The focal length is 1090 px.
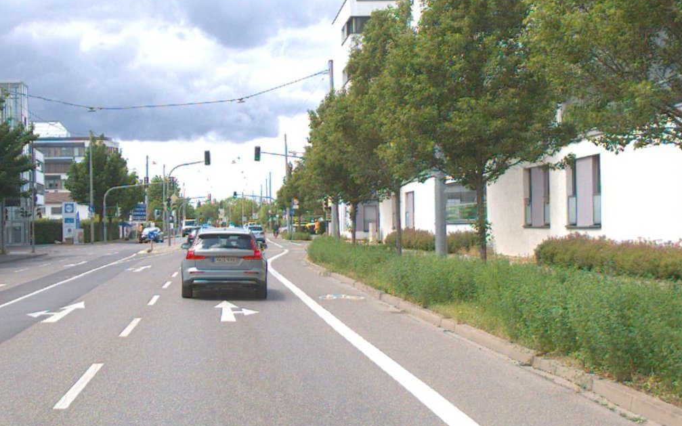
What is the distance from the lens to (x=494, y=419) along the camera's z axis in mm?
8690

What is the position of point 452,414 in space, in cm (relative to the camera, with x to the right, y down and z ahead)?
(89, 154, 885)

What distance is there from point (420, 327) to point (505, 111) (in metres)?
8.57

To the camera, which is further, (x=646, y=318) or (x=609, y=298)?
(x=609, y=298)

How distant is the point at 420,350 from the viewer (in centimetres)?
1333

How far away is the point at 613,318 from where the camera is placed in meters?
10.5

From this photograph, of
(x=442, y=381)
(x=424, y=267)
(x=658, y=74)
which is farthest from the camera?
(x=424, y=267)

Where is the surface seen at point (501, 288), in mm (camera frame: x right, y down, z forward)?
(2168, 975, 15137)

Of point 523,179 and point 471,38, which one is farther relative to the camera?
point 523,179

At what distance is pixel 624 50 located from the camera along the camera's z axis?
12.1 m

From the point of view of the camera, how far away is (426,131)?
22584 millimetres

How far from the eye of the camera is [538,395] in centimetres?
991

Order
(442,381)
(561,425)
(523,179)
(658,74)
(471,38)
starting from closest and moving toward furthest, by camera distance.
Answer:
(561,425) < (442,381) < (658,74) < (471,38) < (523,179)

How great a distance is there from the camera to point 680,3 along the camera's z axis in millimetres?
13284

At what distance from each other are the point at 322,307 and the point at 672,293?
34.5ft

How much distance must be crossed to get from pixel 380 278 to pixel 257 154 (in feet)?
167

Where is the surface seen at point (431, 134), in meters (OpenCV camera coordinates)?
(1.81, -1.51, 22.30)

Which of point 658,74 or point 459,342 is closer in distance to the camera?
point 658,74

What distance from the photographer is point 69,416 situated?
8483 millimetres

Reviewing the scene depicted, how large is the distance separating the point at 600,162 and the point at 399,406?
29.5m

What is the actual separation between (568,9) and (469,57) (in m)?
10.7

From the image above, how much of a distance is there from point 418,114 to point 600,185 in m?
16.9

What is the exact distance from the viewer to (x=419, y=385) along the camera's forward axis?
10508 mm
